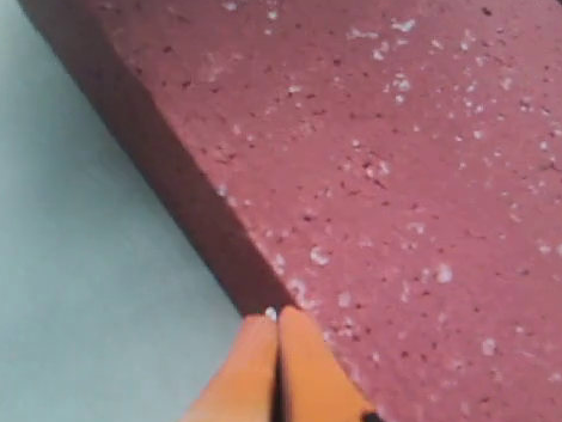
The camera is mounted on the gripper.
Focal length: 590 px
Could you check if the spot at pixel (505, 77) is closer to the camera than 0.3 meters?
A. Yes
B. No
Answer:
A
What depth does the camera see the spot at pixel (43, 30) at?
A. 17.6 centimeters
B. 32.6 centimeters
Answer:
A
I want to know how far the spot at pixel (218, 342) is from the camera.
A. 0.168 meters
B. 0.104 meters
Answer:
A
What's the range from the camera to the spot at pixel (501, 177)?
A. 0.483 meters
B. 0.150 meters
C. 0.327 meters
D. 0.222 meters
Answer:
B
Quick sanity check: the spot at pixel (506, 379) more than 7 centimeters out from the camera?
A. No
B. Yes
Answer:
B
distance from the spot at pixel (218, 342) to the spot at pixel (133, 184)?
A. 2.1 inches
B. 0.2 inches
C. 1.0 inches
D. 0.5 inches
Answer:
A
